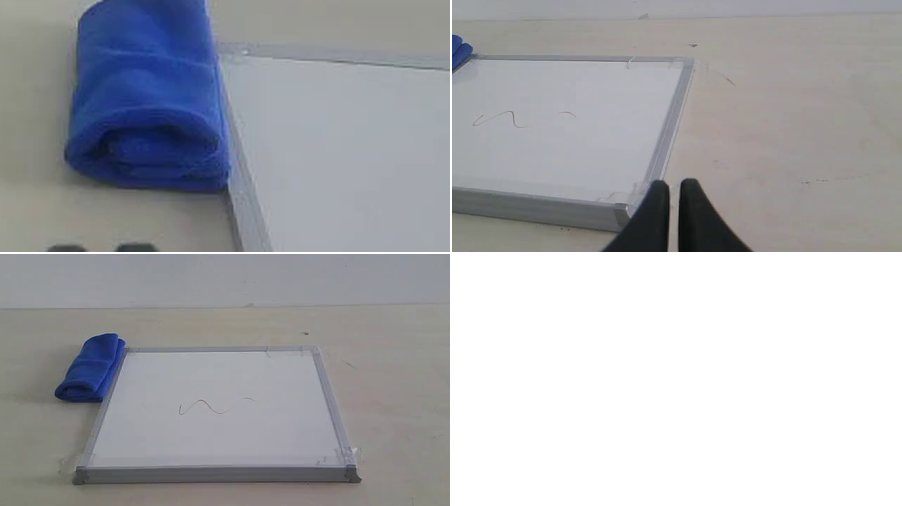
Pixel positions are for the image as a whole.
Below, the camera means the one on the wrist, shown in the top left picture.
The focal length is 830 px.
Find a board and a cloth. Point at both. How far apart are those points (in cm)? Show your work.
Board: pixel (432, 219), depth ≈ 43.1 cm
Cloth: pixel (146, 90), depth ≈ 41.6 cm
Gap in the image plane ≈ 16.2 cm
Depth gap = 43.1 - 41.6 = 1.5 cm
Straight-line distance = √(gap in the image plane² + depth gap²) = √(16.2² + 1.5²) = 16.3 cm
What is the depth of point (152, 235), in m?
0.396
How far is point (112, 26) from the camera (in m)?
0.490
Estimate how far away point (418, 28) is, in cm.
60.8
